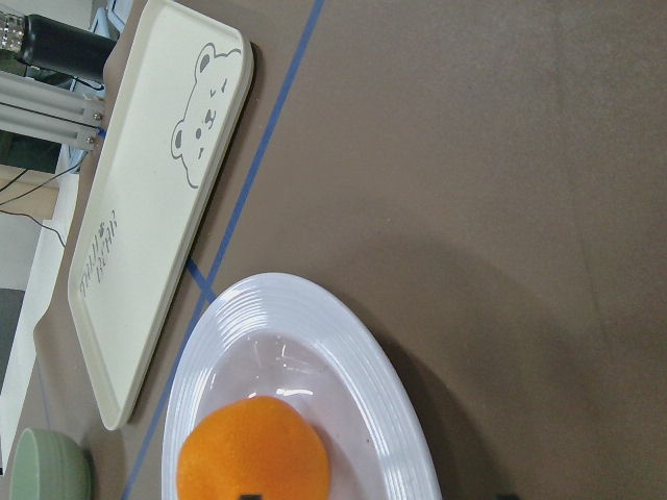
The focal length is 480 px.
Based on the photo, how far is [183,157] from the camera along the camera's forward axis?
1.437 ft

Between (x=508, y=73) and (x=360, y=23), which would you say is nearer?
(x=508, y=73)

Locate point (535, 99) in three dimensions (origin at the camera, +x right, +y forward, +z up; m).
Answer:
(0.081, 0.193, 0.060)

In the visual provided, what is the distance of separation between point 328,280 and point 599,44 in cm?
17.0

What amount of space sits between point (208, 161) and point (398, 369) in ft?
0.754

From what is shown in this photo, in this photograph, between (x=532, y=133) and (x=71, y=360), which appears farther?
(x=71, y=360)

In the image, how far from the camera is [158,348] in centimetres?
43.9

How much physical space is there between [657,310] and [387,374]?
0.097m

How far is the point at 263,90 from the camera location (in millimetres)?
351

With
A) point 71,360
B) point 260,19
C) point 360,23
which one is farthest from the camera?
point 71,360

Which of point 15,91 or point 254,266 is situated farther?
point 15,91

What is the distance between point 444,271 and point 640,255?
0.255 feet

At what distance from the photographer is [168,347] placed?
0.426 metres

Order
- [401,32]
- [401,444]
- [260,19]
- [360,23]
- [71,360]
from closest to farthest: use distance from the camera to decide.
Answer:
1. [401,444]
2. [401,32]
3. [360,23]
4. [260,19]
5. [71,360]

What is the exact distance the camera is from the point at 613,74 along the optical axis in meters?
0.172

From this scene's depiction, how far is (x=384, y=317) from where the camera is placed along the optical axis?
0.240m

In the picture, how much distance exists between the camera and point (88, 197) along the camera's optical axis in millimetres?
668

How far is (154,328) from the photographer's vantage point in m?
0.427

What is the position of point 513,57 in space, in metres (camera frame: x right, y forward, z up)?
(0.076, 0.203, 0.080)

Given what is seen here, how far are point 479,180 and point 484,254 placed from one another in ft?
0.106

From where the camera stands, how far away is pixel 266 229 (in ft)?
1.078

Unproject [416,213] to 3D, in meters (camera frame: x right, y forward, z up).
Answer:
(0.040, 0.232, 0.017)

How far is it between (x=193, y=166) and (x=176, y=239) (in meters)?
0.067
